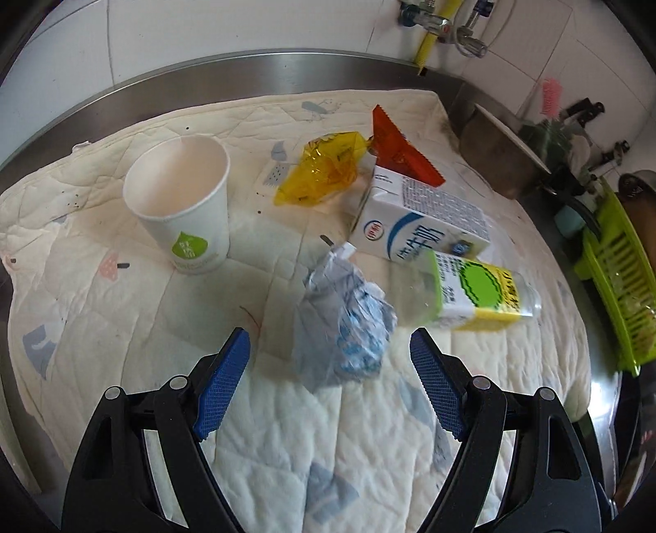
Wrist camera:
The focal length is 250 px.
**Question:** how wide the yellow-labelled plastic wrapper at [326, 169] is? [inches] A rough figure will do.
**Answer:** Roughly 2 in.

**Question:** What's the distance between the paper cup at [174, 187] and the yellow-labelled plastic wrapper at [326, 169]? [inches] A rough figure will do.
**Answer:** Roughly 5 in.

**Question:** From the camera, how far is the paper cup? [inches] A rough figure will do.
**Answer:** Roughly 6 in.

